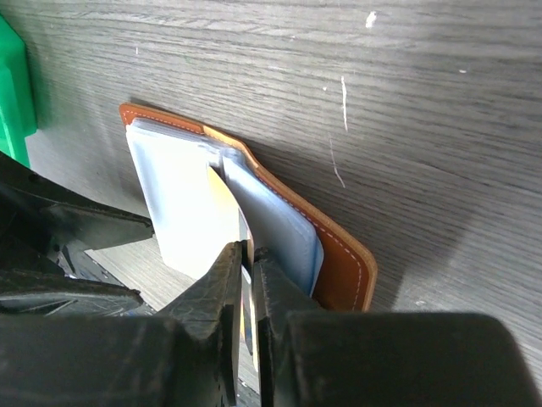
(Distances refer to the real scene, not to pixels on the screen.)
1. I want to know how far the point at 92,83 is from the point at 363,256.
17.8 cm
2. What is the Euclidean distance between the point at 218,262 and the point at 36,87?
23.8 cm
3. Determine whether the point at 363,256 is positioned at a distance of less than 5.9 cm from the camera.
no
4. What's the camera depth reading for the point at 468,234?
11.0 cm
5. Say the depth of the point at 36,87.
26.4 cm
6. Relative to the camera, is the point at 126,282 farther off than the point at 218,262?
yes
